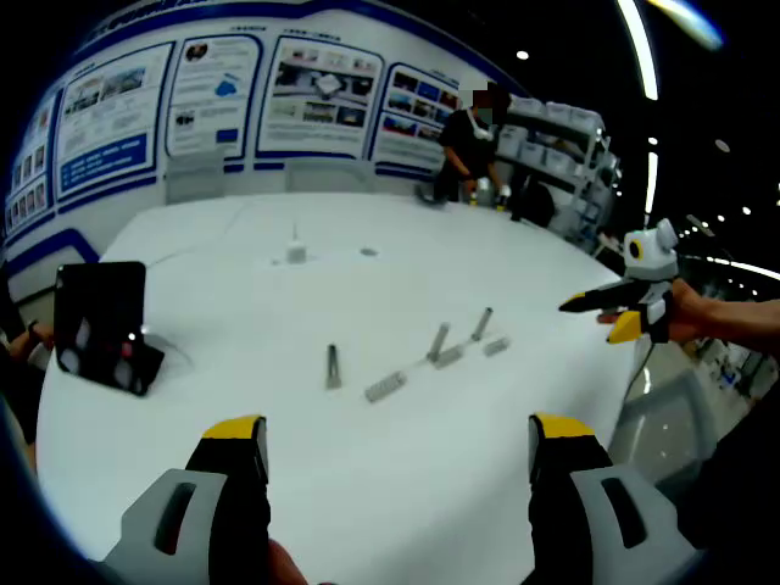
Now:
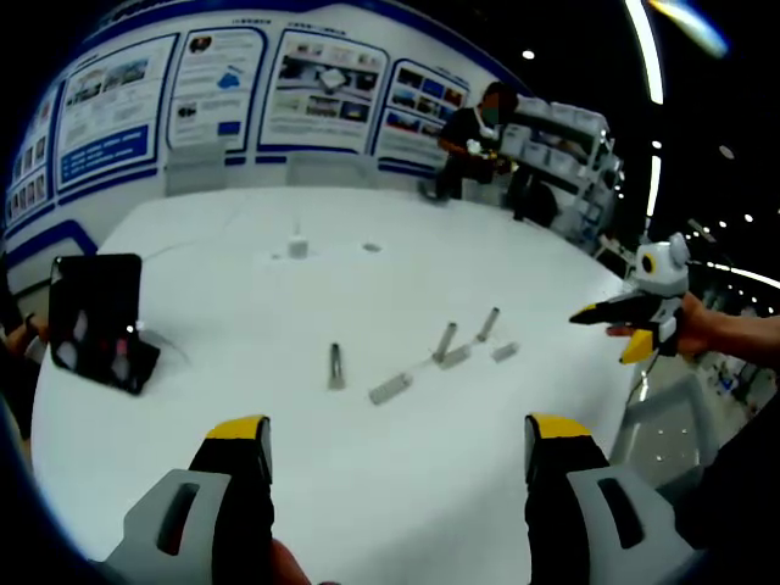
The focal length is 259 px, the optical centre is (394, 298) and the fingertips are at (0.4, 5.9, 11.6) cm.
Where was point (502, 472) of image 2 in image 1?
[502, 471]
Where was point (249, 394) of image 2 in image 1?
[249, 394]
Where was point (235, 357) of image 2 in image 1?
[236, 359]
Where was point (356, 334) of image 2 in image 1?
[353, 335]
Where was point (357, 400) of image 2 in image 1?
[354, 399]
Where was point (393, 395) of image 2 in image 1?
[388, 393]
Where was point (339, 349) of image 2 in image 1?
[336, 350]
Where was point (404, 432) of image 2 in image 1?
[399, 428]
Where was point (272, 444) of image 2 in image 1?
[268, 443]
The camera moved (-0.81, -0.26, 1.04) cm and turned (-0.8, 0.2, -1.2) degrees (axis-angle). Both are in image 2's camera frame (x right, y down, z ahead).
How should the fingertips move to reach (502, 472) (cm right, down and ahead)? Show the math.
Same point in image 1: (502, 471)
Lens distortion: too large to triangulate
Depth ≈ 20.5 cm
Right of the camera ≈ 11.2 cm
Down from the camera ≈ 17.9 cm
From the fingertips = (right, down, depth) - fingertips = (11.2, 17.9, 20.5) - (0.4, 5.9, 11.6) = (10.8, 12.0, 8.9) cm
Would closing now pinch that exact spot? no
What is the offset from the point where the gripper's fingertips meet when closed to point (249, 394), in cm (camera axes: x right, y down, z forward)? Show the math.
Same point in image 1: (249, 394)
Lens distortion: too large to triangulate
Depth ≈ 21.9 cm
Right of the camera ≈ -14.6 cm
Down from the camera ≈ 9.7 cm
From the fingertips = (right, down, depth) - fingertips = (-14.6, 9.7, 21.9) - (0.4, 5.9, 11.6) = (-15.0, 3.8, 10.3) cm
Would closing now pinch that exact spot? no
